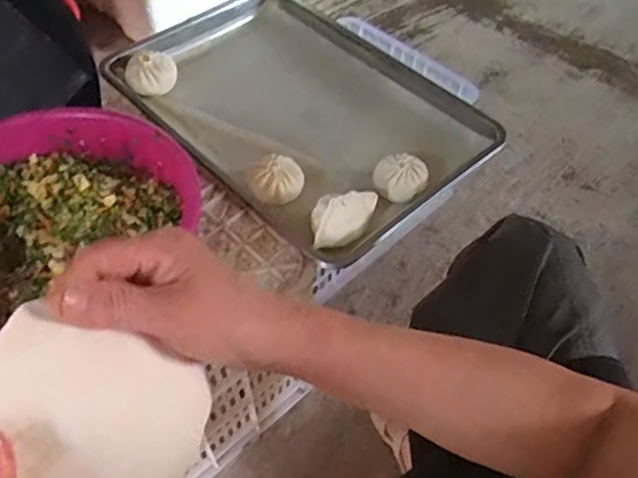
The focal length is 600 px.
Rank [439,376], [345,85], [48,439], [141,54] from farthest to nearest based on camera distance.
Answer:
[345,85] → [141,54] → [439,376] → [48,439]

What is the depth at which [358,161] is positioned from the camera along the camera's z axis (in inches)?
46.13

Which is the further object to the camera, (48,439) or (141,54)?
(141,54)

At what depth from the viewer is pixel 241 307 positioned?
12.68 inches

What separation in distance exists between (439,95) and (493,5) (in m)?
1.601

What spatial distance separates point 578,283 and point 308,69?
795mm

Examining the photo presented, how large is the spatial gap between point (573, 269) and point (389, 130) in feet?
2.006

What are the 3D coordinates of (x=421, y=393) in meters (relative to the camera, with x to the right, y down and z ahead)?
(0.059, 0.090, 0.342)

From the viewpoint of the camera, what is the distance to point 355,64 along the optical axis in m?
1.163

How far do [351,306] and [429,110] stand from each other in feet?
1.275

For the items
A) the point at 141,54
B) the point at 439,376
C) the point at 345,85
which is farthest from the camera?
the point at 345,85

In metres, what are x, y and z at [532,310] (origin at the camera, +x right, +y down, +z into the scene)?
(0.208, 0.070, 0.569)

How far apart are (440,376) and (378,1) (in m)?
2.106

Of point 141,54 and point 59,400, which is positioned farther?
point 141,54

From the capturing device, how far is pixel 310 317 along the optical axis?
13.49 inches

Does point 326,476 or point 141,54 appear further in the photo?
point 141,54

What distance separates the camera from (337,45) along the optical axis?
3.892 ft

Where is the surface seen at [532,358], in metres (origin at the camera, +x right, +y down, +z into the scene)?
(0.137, 0.076, 0.373)

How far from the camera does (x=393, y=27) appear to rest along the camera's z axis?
2.248 meters

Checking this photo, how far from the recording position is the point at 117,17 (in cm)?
170.8

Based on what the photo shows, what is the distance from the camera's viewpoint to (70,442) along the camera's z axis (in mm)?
296

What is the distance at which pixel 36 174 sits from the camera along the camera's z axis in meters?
0.777
